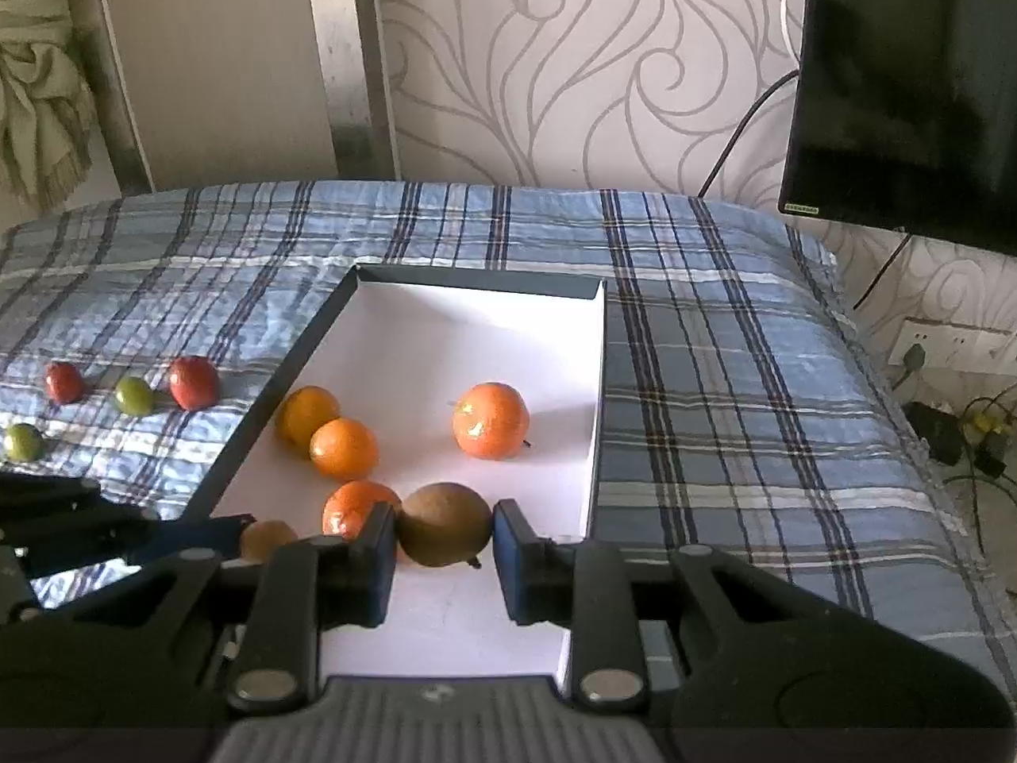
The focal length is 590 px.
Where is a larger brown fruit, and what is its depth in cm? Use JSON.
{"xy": [446, 522], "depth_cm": 13.4}
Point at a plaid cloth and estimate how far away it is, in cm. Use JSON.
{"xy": [749, 360], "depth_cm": 35.5}
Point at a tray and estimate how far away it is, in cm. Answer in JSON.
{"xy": [479, 328], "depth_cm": 39.0}
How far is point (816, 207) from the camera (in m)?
0.54
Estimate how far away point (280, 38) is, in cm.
56.1
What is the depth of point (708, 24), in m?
0.51
